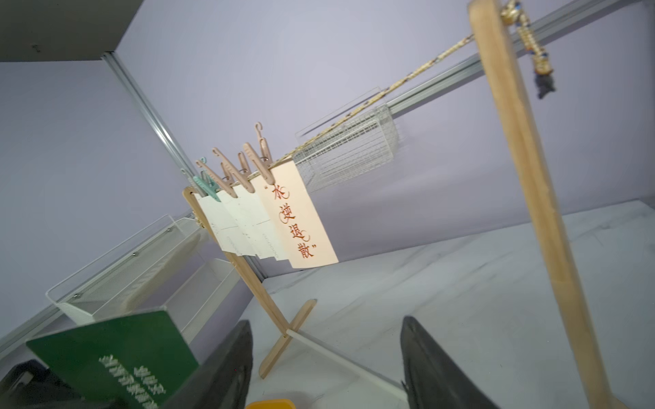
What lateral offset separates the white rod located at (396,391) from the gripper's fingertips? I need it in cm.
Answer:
Right by 12.9 cm.
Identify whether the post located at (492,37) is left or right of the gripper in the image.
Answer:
Right.
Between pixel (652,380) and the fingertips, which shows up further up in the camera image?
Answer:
The fingertips.
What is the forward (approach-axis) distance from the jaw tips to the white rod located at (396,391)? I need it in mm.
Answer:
163 mm.
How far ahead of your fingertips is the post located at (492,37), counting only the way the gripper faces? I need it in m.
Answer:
0.083 m.
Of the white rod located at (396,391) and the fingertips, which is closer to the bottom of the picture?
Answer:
The white rod located at (396,391).
